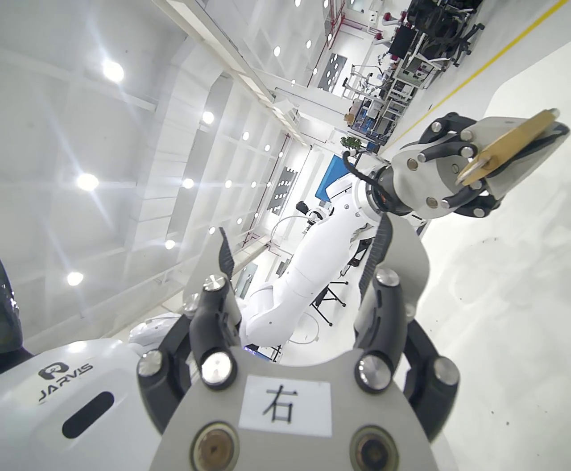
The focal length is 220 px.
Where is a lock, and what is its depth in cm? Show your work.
Location: (513, 142)
Edge pixels: (499, 136), (514, 156)
Size in pixels = sqrt((514 - 499)**2 + (156 - 136)**2) = 25 px
Physical size ~ 1.9 cm
Depth = focal length * physical size / size in pixels = 220 * 1.9 / 25 = 16.7 cm
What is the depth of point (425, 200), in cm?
22.9
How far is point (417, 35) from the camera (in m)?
4.45
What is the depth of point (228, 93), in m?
4.64
